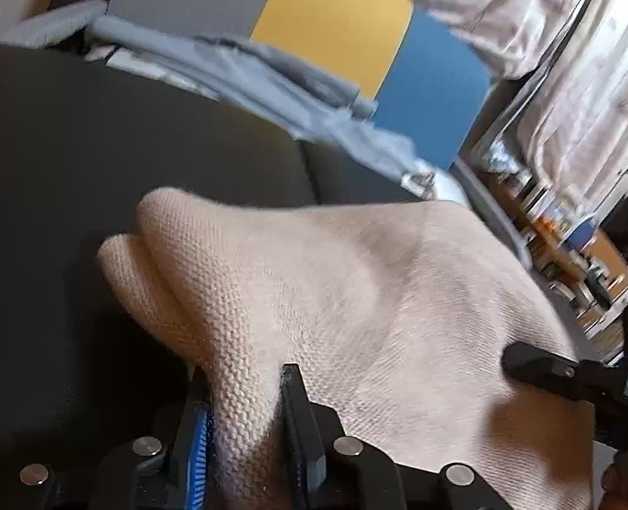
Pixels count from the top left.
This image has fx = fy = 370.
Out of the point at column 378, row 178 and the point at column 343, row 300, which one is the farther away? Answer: The point at column 378, row 178.
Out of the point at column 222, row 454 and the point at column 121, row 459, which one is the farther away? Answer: The point at column 222, row 454.
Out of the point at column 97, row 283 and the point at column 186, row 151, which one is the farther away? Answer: The point at column 186, row 151.
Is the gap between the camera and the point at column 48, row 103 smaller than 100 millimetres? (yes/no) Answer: No.
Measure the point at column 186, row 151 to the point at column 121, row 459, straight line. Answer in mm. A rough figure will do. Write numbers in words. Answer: Two hundred seventy-six millimetres.
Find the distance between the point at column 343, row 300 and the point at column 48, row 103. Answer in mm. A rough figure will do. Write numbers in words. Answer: Two hundred ninety-three millimetres.
